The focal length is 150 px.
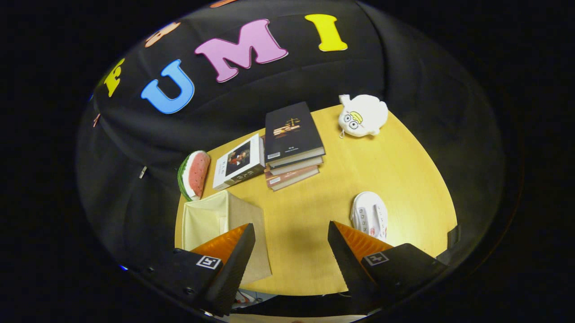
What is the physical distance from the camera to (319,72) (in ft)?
1.858

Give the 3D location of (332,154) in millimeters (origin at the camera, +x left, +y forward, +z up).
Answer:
(-142, 495, 51)

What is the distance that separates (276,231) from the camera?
40.7 cm

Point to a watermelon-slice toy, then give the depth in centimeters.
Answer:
(195,174), 56.2 centimeters

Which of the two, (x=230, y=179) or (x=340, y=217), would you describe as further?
(x=230, y=179)

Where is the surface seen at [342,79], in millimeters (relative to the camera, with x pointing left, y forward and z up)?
(-267, 616, 534)

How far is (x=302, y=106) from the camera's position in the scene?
1.738ft

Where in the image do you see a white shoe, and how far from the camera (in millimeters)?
[369,214], 266 millimeters

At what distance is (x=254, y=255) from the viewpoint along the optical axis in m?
0.307

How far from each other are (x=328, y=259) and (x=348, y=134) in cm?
48.3

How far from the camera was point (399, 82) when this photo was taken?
21.42 inches

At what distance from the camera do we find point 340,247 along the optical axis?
102 millimetres

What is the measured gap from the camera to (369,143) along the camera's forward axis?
0.459 metres

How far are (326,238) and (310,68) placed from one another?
78.1cm

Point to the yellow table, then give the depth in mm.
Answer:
(314, 197), 429 mm

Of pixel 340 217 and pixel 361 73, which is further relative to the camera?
pixel 361 73

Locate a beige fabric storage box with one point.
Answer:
[224,220]

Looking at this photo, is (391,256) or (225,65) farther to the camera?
(225,65)

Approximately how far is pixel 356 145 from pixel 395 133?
17.2 cm

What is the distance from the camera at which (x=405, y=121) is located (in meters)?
0.708

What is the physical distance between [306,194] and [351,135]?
302mm

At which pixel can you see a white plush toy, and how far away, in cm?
(363, 115), 42.3 cm
